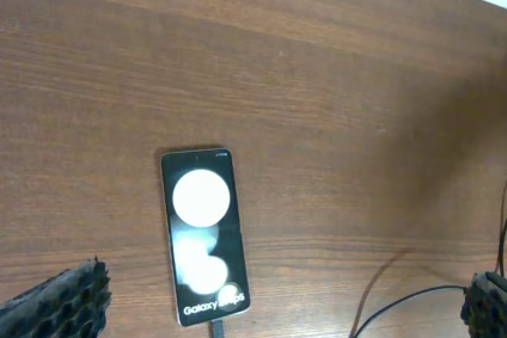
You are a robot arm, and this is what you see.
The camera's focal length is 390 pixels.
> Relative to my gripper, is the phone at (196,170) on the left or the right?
left
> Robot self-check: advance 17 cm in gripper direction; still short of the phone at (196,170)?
yes
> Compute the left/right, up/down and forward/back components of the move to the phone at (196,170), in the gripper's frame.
left: 9.8 cm, down: 11.5 cm, forward: 27.1 cm
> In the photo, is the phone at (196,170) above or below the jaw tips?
above
